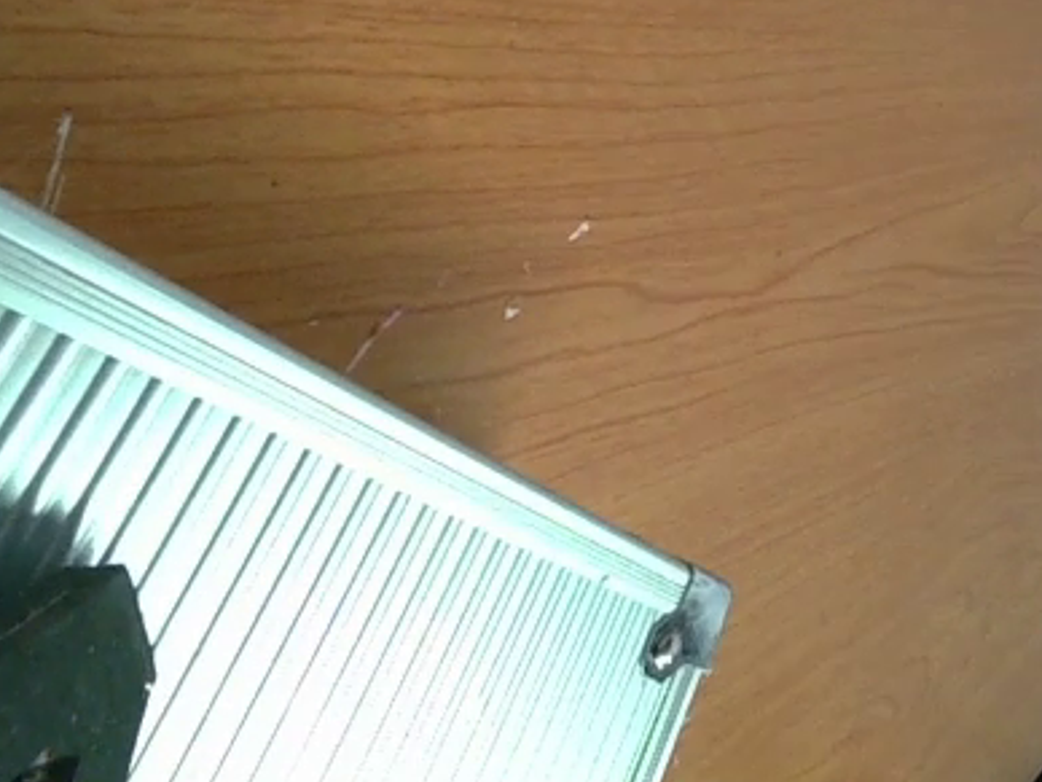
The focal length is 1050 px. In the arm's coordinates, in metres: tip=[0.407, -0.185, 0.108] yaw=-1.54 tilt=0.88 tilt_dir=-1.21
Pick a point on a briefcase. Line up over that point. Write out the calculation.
Briefcase: at (167, 519)
Where the gripper would land: (352, 508)
Error right in the image ≈ -0.021 m
Error up in the image ≈ 0.006 m
Image right, in the arm's axes = (cos(yaw), sin(yaw)) = (cos(-1.54), sin(-1.54)) = (0.031, -1.000)
Image up, in the arm's axes = (-sin(yaw), cos(yaw)) = (1.000, 0.031)
Move = error right × image right + error up × image up = -0.021 × (0.031, -1.000) + 0.006 × (1.000, 0.031) = (0.005, 0.021) m
Goal = tip + move = (0.407, -0.185) + (0.005, 0.021) = (0.412, -0.164) m
Length of the move = √(0.005² + 0.021²) = 0.022 m
Lined up before moving (within 0.02 m)? 0.022 ≥ 0.02, so no
